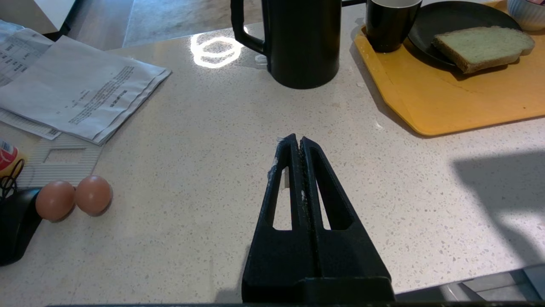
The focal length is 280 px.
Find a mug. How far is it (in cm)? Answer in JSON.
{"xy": [390, 13], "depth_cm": 47.0}
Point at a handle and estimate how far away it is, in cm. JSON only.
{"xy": [247, 39], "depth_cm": 50.8}
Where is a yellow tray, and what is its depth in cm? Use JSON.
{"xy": [445, 101], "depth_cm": 46.1}
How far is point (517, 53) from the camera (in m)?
0.462
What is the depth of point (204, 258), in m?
0.370
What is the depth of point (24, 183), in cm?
48.8
